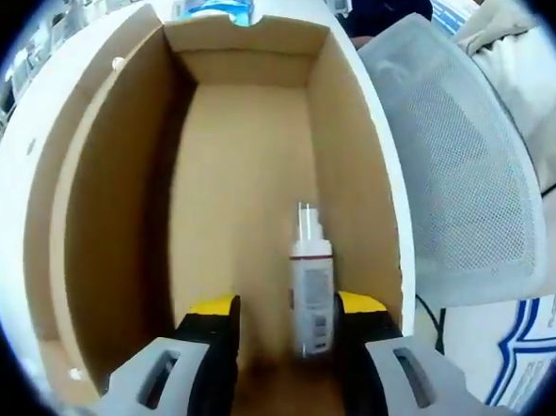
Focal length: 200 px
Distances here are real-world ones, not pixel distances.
spatial distance pixel (299, 177) to pixel (402, 244): 111 millimeters
camera depth of pixel (402, 244): 74 millimeters
distance from camera to pixel (329, 348): 110 millimeters
which nearer pixel (143, 286) or pixel (440, 143): Pixel (143, 286)
pixel (146, 172) distance from viewpoint: 131 millimeters
pixel (299, 177) depth value: 170 millimeters
camera range to pixel (194, 154): 159 millimeters
